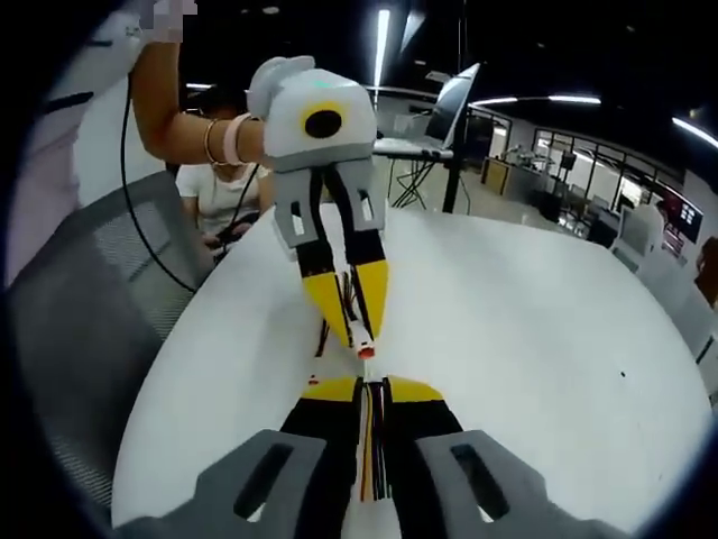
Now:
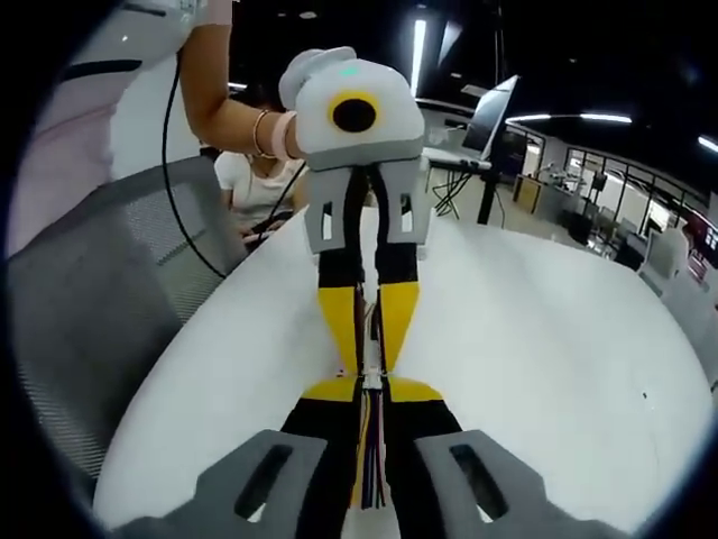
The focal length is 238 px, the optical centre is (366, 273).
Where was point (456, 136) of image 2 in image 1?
[420, 123]
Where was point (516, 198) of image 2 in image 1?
[484, 180]
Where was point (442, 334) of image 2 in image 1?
[412, 329]
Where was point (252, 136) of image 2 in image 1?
[204, 145]
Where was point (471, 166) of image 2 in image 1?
[433, 156]
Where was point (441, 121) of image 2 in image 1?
[405, 109]
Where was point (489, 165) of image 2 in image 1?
[451, 154]
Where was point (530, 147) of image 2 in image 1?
[496, 129]
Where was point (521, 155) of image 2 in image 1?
[487, 137]
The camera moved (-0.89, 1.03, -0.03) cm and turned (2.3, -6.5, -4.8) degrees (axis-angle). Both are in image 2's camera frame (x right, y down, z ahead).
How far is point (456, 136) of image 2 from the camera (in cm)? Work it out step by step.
In image 1: (420, 123)
Lens distortion: too large to triangulate
Depth ≈ 478.7 cm
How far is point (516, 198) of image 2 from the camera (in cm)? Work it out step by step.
In image 1: (484, 180)
Lens distortion: too large to triangulate
Depth ≈ 412.8 cm
